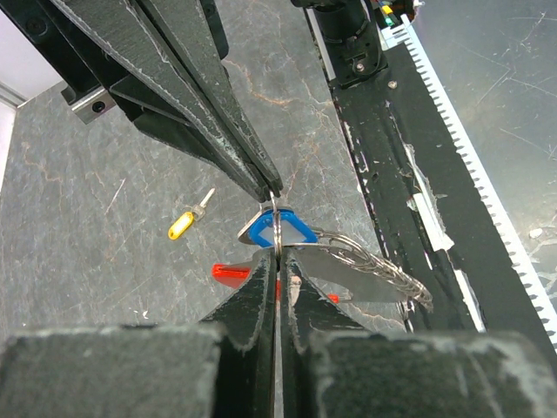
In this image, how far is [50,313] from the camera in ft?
1.952

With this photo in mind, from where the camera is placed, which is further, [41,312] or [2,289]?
[2,289]

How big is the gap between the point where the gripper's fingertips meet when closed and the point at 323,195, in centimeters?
33.0

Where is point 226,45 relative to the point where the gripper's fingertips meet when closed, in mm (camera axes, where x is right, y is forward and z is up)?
(-26, 35, 99)

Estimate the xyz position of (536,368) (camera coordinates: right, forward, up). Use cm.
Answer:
(2.2, 3.1, -1.4)

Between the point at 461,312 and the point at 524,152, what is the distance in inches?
7.18

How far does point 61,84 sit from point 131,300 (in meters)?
0.590

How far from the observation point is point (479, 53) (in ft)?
1.496

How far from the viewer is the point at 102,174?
2.193 ft

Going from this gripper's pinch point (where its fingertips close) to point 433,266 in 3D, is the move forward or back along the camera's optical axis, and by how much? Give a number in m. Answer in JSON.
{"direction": "forward", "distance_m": 0.241}

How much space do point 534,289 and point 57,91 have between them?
3.121 feet

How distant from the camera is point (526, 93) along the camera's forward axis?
41.5 centimetres

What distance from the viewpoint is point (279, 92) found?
56.7 centimetres

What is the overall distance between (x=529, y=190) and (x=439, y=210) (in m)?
0.088

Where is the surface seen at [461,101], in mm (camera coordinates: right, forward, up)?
(218, 443, 128)

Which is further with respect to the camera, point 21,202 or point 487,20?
point 21,202

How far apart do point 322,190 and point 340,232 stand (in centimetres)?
6.2

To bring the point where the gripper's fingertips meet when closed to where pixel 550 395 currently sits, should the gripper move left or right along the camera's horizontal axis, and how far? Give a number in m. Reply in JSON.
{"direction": "right", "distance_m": 0.022}

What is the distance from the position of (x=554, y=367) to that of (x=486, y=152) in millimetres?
218

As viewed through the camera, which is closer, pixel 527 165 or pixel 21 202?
pixel 527 165

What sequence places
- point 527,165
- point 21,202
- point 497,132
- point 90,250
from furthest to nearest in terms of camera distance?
point 21,202, point 90,250, point 497,132, point 527,165

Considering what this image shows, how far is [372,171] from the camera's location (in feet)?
1.498

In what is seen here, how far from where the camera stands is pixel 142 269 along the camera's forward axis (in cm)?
55.0

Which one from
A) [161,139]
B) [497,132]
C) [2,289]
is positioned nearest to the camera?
[161,139]

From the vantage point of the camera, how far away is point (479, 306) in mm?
357

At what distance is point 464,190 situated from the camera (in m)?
0.403

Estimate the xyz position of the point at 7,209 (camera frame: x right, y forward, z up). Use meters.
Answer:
(-0.540, 0.750, -0.001)
